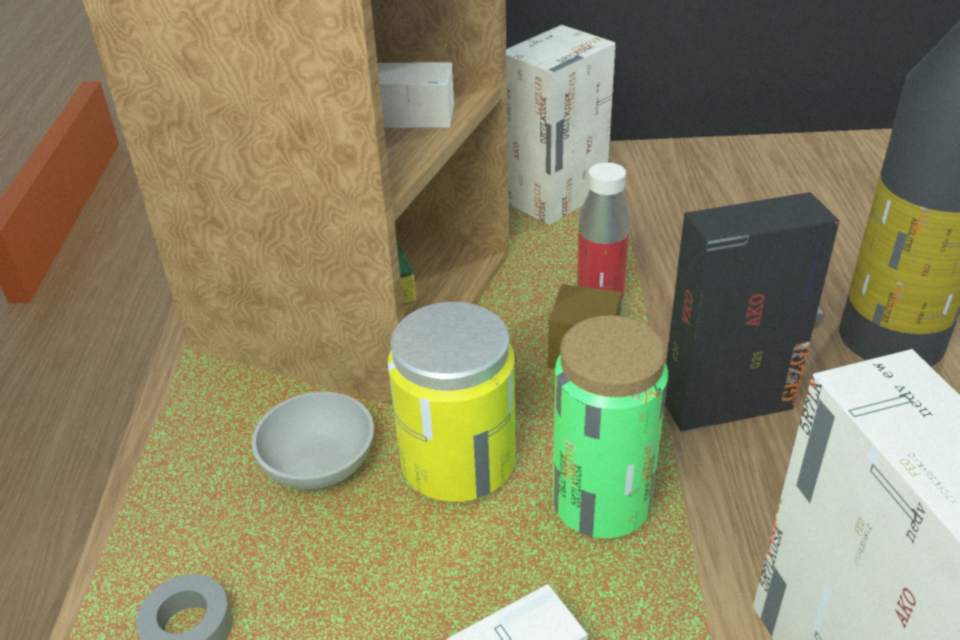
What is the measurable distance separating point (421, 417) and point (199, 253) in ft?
0.814

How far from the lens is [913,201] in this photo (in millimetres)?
694

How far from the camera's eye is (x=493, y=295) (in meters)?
0.879

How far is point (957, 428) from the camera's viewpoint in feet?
1.469

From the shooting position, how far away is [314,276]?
28.01 inches

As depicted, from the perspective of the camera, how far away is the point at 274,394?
0.783 meters

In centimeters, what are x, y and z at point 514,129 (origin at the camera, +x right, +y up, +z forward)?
(3.5, 19.1, 93.9)

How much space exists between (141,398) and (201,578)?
22.2 cm

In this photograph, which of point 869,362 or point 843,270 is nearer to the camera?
point 869,362

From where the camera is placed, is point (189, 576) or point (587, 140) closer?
point (189, 576)

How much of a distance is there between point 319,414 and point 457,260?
237 millimetres

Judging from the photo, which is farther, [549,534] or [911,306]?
[911,306]

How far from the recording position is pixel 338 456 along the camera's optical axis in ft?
2.363

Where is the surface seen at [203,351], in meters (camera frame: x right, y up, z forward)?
(-0.244, -0.028, 0.825)

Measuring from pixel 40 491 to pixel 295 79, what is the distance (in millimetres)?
1384

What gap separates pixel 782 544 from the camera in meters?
0.552

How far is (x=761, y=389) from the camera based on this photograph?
0.724 meters
